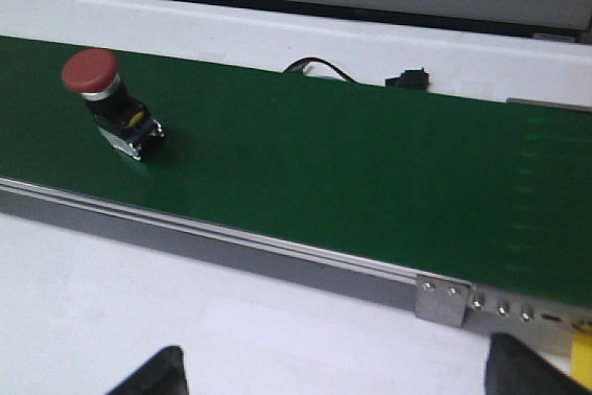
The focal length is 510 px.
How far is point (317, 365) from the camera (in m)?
0.37
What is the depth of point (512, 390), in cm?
9.9
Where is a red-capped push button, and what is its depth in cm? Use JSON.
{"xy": [89, 72], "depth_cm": 34.3}
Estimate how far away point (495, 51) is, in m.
0.50
